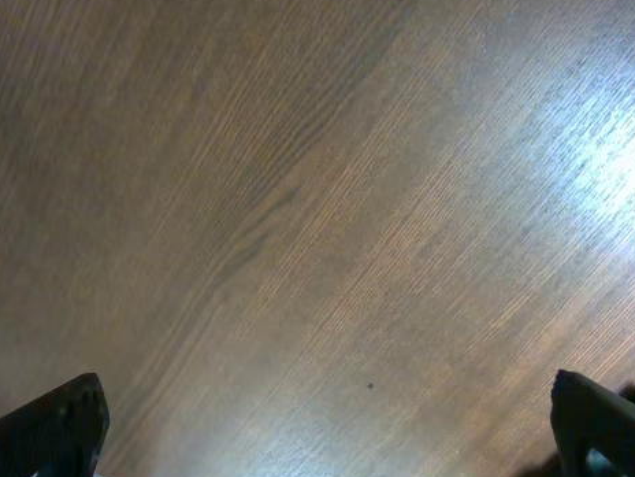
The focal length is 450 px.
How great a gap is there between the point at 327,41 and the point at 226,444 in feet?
1.087

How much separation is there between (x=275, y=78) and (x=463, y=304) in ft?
0.686

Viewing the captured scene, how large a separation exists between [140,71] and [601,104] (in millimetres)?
296

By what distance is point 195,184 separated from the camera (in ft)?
1.006

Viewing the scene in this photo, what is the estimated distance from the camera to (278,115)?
28.9cm

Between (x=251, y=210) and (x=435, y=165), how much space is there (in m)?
0.130

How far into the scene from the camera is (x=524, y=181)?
11.78 inches

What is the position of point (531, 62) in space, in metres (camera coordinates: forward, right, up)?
(0.274, 0.133, 0.110)

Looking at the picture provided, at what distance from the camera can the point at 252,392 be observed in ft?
1.198

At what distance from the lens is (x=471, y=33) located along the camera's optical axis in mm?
269

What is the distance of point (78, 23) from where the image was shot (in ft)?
0.899

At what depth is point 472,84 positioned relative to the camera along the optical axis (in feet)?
0.915

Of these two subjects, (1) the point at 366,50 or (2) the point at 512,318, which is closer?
(1) the point at 366,50

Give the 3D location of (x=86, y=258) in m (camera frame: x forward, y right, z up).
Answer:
(0.328, -0.171, -0.015)

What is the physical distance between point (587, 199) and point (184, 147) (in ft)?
0.910

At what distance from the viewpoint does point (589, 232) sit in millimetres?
310

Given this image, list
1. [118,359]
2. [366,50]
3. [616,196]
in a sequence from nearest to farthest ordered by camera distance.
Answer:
[366,50], [616,196], [118,359]

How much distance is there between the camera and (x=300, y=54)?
276mm

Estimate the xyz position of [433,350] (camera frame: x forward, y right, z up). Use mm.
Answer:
(346, 90, -87)

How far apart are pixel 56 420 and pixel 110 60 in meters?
0.261

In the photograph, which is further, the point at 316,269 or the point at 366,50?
the point at 316,269

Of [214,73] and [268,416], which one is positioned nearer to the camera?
[214,73]

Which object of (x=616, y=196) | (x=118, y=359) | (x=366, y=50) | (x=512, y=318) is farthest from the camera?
(x=118, y=359)
